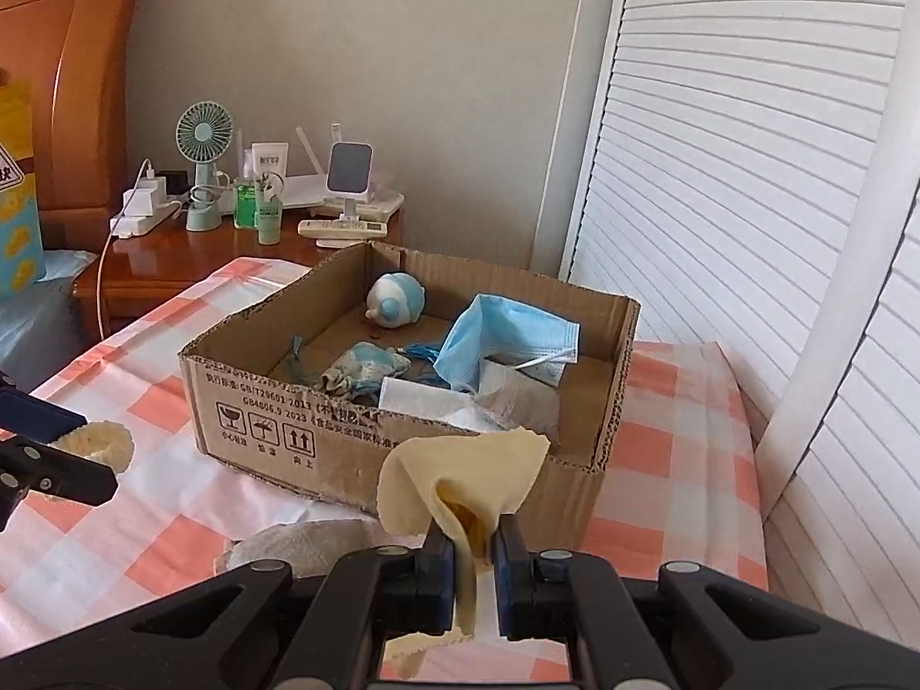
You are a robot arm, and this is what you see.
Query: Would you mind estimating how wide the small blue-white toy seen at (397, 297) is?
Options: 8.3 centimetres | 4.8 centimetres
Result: 4.8 centimetres
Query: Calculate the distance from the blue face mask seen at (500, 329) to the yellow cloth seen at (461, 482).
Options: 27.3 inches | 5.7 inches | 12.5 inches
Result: 12.5 inches
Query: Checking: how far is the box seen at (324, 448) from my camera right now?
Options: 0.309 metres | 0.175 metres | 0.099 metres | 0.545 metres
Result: 0.309 metres
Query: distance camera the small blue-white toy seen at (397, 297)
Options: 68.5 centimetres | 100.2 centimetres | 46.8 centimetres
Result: 46.8 centimetres
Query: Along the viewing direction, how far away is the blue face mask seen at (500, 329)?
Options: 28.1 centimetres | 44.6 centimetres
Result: 44.6 centimetres
